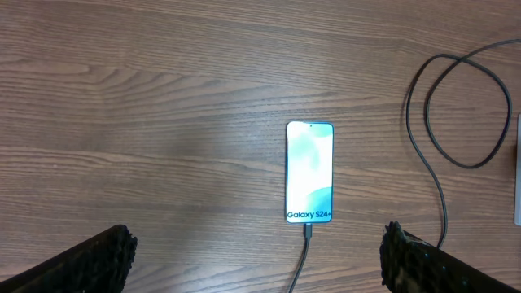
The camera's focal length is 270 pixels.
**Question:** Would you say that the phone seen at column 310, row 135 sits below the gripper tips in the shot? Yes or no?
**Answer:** no

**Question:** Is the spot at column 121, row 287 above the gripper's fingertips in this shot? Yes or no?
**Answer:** no

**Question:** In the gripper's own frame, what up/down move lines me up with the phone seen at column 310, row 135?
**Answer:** down 9.4 centimeters

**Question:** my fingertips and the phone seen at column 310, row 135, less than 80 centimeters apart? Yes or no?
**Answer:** yes

